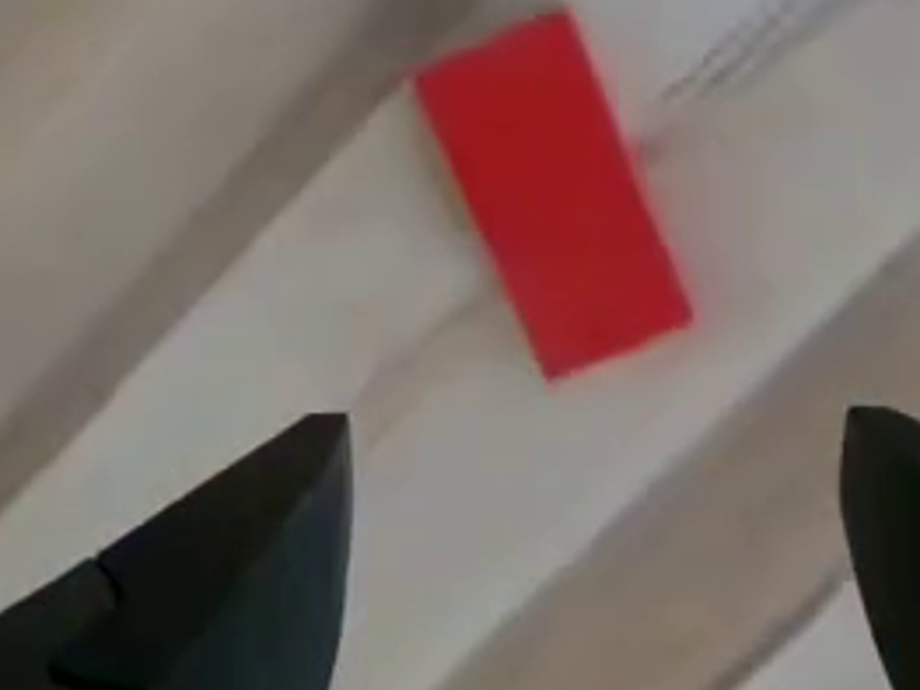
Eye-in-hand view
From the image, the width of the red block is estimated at 1.2in.
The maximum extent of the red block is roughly 2.4in.
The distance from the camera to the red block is 8.0in.
